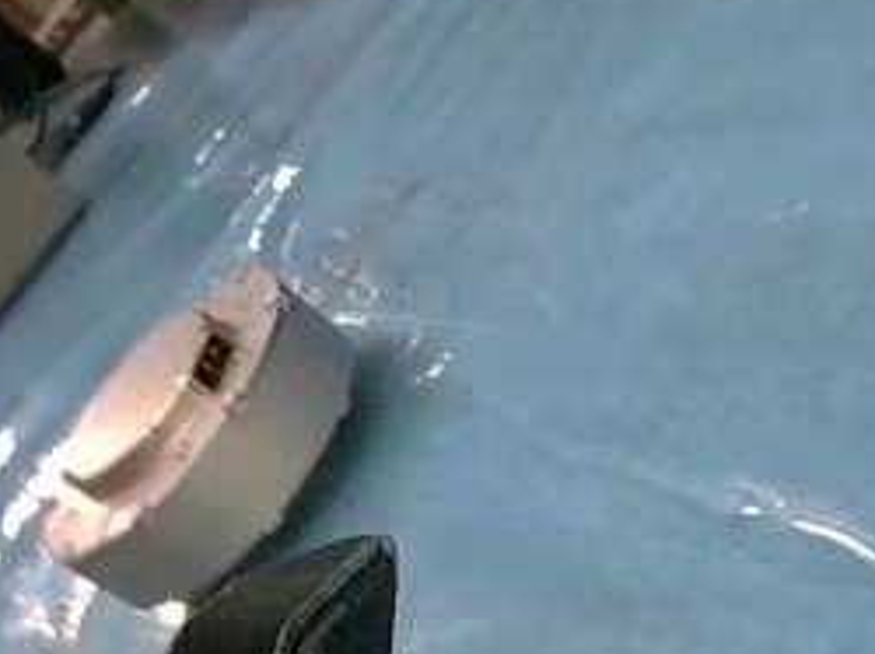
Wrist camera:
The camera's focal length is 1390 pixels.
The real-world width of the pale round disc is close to eighty-seven millimetres.
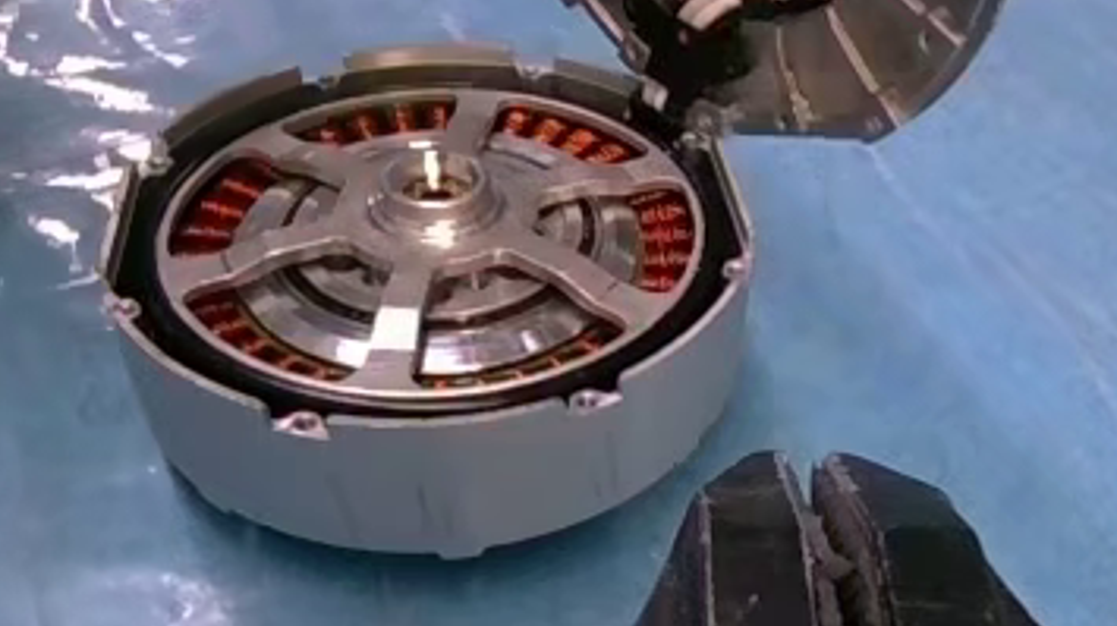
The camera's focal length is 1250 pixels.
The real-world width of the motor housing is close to eighty-four millimetres.
